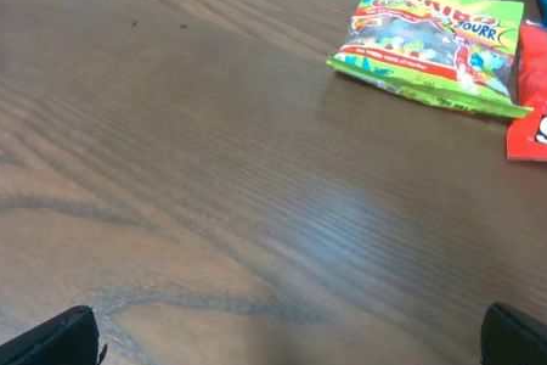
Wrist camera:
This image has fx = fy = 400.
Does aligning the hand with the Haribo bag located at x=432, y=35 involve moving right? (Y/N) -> Y
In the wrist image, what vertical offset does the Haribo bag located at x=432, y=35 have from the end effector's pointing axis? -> up by 5.5 cm
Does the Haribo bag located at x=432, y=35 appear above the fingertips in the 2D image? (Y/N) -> Y
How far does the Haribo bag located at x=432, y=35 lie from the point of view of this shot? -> 30.4 cm
